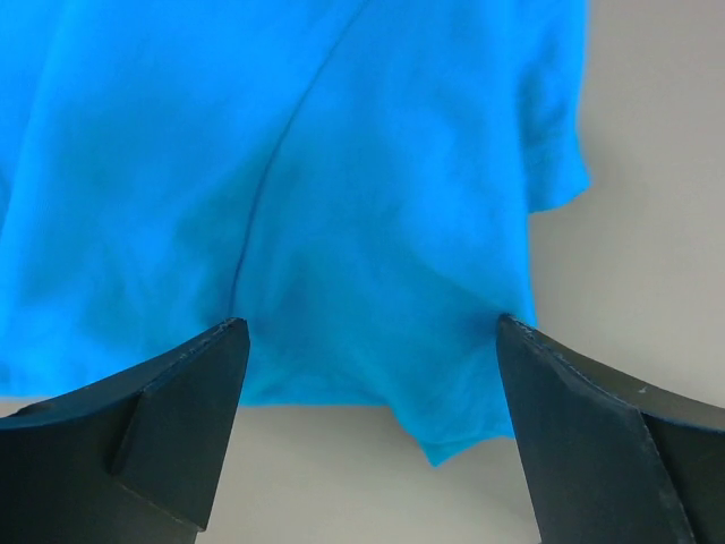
Operator: How far does the spot at pixel [231, 372] lie from the point of view of this shot in inches?
Robot: 5 inches
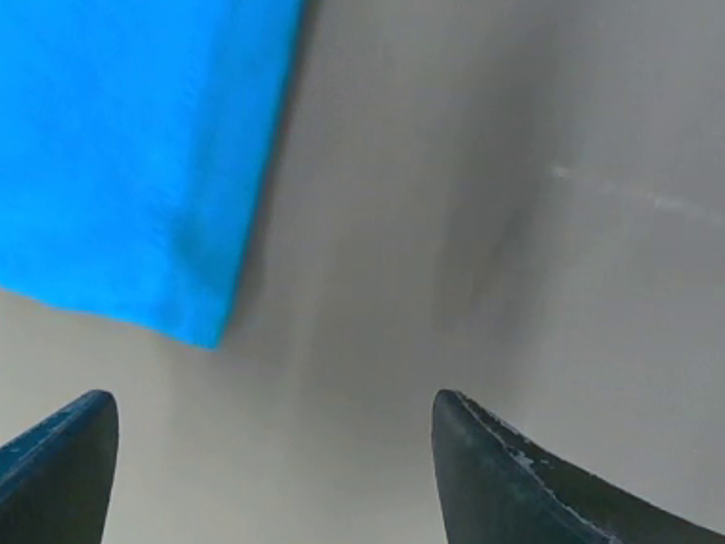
Operator: How far does the spot at pixel [528, 80] lie from the point of view of this shot in inches?
Robot: 6 inches
